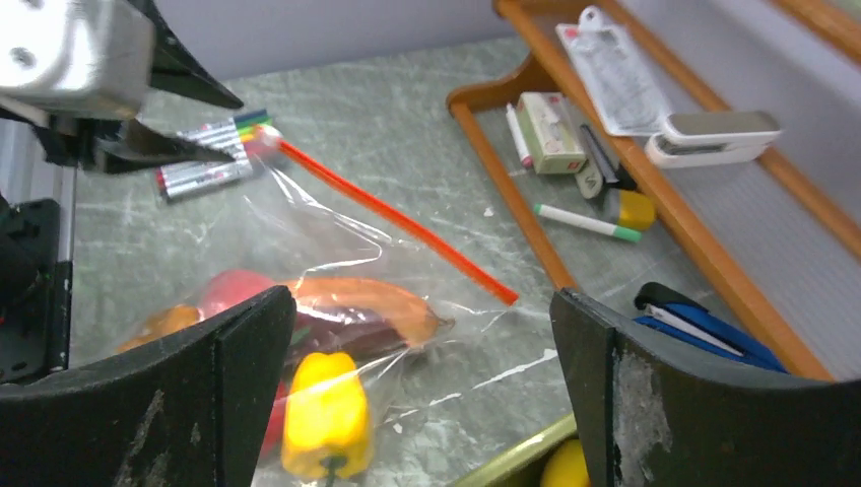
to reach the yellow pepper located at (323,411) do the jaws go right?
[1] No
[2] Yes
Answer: [1]
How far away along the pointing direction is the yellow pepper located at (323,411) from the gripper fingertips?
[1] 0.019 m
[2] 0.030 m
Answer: [2]
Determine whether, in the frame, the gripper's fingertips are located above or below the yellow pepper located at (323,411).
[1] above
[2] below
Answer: [1]
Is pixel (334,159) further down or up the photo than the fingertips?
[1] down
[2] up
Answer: [2]
